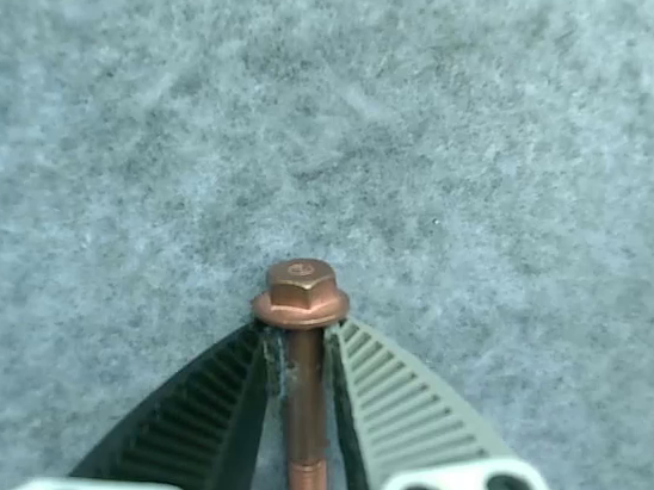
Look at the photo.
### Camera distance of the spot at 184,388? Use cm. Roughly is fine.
10 cm

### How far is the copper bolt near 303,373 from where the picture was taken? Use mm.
115 mm

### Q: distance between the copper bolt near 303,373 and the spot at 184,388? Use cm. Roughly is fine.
3 cm

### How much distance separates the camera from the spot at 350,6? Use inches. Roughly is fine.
4 in

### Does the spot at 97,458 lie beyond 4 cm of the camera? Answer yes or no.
Yes

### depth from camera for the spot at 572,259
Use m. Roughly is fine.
0.14 m

